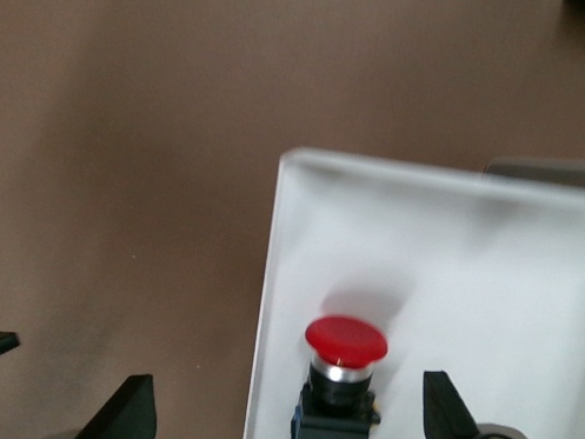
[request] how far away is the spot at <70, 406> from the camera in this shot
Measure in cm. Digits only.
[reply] 41.5
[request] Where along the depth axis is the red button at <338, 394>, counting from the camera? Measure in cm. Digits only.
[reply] 20.9
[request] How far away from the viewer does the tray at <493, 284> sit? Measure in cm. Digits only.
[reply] 21.4
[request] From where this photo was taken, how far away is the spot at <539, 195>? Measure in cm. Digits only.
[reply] 18.4
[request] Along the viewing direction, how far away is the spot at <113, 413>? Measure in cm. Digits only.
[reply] 12.7
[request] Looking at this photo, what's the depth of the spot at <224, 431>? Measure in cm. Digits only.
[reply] 41.7
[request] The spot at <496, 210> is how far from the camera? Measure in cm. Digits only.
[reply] 20.4
